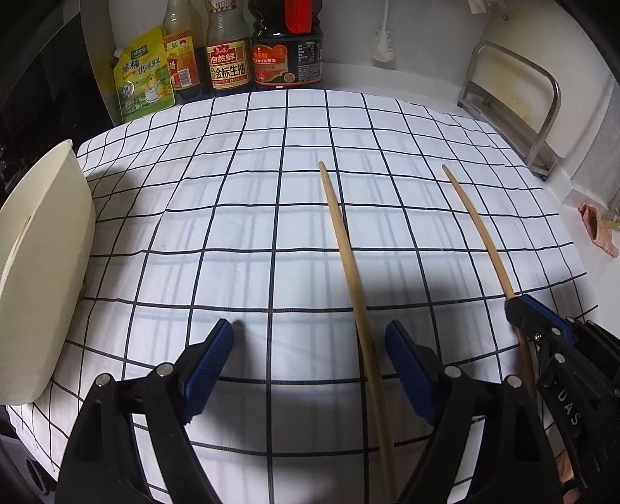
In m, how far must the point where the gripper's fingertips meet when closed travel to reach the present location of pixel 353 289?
0.031

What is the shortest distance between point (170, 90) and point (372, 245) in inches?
16.87

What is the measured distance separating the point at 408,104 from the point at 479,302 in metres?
0.267

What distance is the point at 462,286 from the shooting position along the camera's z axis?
0.444 ft

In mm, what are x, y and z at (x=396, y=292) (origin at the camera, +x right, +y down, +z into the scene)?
(52, 19, 134)

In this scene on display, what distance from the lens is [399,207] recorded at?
16.9 cm

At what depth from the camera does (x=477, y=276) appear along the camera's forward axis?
13.9 cm

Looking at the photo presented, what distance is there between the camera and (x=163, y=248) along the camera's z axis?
147 mm

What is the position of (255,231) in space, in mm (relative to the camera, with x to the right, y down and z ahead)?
(-36, -19, 155)

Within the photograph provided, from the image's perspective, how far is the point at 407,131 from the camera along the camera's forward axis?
22.7 centimetres

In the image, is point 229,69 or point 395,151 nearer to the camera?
point 395,151

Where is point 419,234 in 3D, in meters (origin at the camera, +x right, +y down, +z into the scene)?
(0.078, -0.018, 0.156)

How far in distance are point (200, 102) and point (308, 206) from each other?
0.229 m

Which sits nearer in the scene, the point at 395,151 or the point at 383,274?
the point at 383,274

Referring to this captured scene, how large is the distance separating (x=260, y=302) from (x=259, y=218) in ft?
0.202

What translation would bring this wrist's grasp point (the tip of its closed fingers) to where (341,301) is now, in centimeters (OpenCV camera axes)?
(1.8, -1.2, 0.0)

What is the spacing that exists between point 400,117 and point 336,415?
301 mm

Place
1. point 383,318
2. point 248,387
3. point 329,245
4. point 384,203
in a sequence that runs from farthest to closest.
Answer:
point 384,203 → point 329,245 → point 383,318 → point 248,387

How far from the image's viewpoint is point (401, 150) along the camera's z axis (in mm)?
212

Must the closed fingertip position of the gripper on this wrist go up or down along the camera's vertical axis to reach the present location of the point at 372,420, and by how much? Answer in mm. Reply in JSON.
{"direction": "down", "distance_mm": 46}

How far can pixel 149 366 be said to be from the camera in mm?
105

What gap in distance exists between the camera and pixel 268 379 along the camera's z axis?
108 mm

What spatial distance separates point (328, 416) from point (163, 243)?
155mm

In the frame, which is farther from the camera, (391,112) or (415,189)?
(391,112)

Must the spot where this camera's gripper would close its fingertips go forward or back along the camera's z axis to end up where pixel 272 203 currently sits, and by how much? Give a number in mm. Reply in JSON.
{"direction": "forward", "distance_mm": 38}

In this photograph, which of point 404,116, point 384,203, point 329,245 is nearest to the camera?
point 329,245

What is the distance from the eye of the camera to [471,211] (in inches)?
6.74
